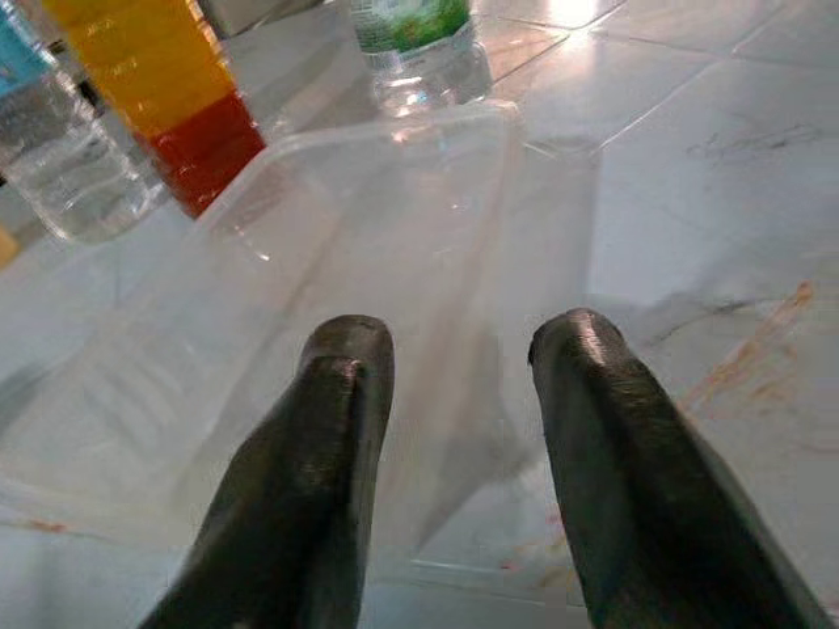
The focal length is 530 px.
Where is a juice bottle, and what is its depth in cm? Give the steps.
Position in the image: (150, 53)
Edges: (118, 109), (218, 43)
Span in the image = √((218 - 118)² + (109 - 43)²) = 120 px
Physical span ≈ 5.5 cm
Depth = focal length × physical span / span in the image = 530 × 5.5 / 120 = 24.3 cm
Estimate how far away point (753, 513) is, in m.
0.061
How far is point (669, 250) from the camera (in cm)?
16.5
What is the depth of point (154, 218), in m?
0.336
